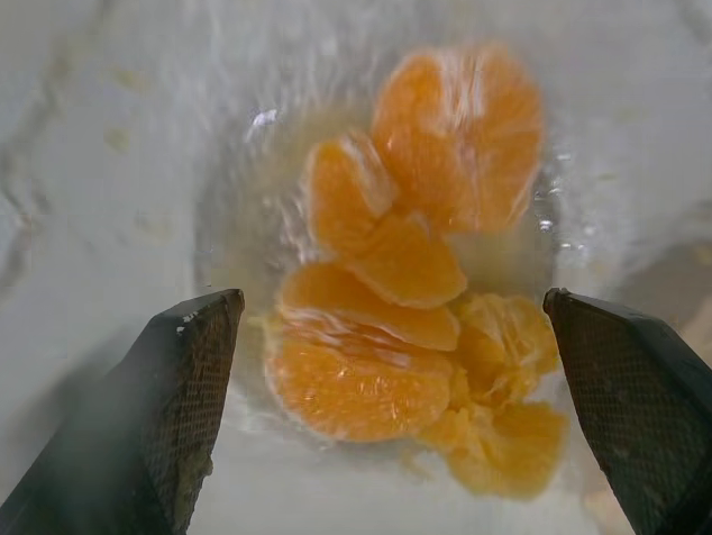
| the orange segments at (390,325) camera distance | 4.7 inches |
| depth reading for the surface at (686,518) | 2.4 inches |
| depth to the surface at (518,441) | 4.9 inches |
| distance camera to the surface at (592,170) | 6.5 inches |
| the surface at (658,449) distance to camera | 2.6 inches |
